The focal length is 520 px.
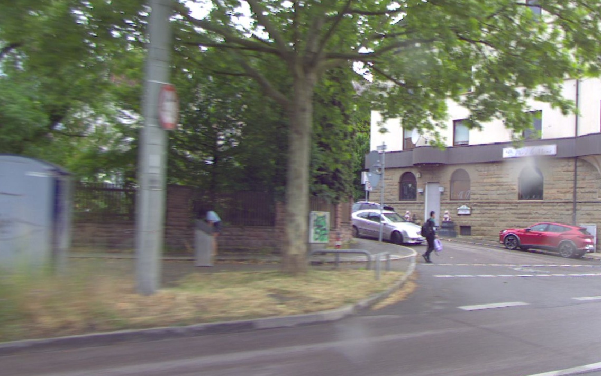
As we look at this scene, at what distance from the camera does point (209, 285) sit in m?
8.60

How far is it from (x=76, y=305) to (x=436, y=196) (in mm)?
28545

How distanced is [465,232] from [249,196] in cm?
1821

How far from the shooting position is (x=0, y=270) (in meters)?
6.36

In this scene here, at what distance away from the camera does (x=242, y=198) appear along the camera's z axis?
16622 millimetres

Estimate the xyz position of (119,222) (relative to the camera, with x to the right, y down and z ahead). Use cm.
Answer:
(-505, 94, 1544)

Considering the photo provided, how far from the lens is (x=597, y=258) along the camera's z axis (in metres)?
20.1

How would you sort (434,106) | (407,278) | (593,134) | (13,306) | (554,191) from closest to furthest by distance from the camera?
1. (13,306)
2. (407,278)
3. (434,106)
4. (593,134)
5. (554,191)

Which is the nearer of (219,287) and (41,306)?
(41,306)

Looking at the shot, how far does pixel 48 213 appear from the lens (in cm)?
766

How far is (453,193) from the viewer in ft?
106

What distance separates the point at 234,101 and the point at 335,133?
9.99ft

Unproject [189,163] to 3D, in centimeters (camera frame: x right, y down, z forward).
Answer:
(-326, -68, 1621)

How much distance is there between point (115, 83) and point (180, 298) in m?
10.5

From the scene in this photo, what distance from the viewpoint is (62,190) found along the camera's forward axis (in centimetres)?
861

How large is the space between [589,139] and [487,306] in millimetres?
20906

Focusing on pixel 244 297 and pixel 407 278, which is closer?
pixel 244 297

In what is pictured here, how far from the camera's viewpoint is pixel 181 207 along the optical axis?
52.3 feet

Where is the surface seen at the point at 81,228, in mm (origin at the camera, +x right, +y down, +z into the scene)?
(-5964, 1105, 15233)

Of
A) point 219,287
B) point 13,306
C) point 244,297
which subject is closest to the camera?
point 13,306

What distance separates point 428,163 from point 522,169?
6162 millimetres

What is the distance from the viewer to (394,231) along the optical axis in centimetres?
2285

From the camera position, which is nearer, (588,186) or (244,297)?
(244,297)
